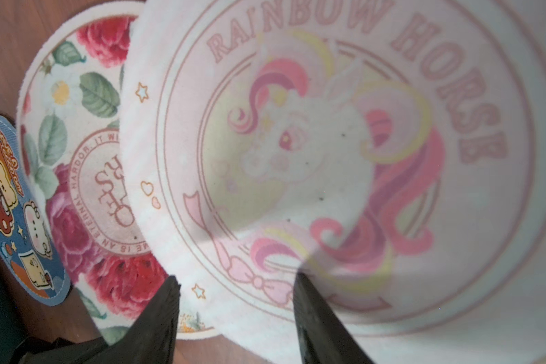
Query: how far sideways is the coaster seen at (12, 215) from the tool tip
I need it in millimeters. Return JSON. Positive means right.
Result: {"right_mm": -219}
Query: Looking down the gripper's axis, how far ahead of the tips is the coaster seen at (12, 215)? I need it in millimeters. Return JSON.
Result: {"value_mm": 111}
